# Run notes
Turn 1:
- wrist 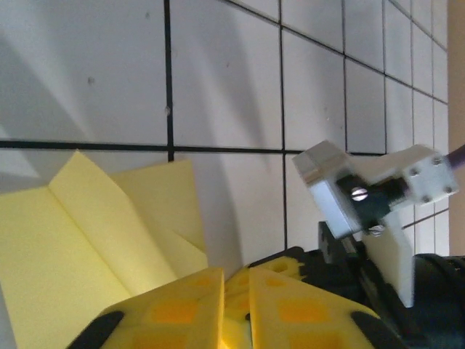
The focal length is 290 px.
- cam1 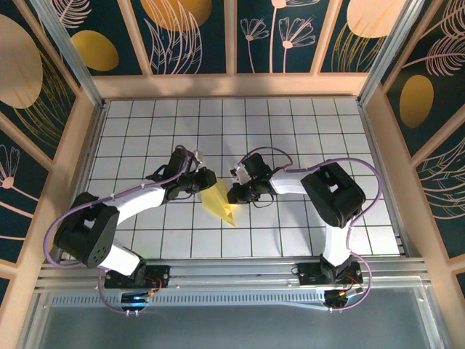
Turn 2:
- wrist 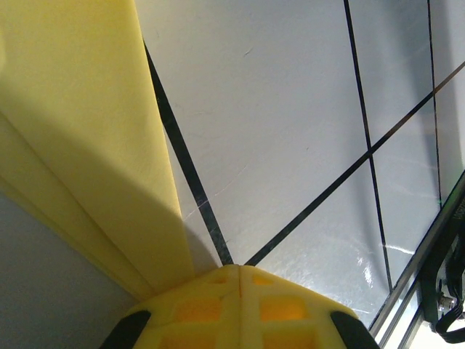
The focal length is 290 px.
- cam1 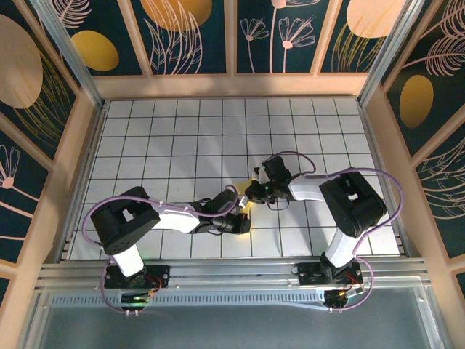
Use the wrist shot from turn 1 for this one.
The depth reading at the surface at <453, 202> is 57 cm.
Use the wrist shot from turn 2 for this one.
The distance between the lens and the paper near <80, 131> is 6 cm.
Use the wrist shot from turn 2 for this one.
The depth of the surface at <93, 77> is 6 cm.
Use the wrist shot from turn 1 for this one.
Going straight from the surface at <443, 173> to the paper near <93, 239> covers 16 cm.
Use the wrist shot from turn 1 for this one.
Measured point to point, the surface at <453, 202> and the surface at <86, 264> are 68 cm apart.
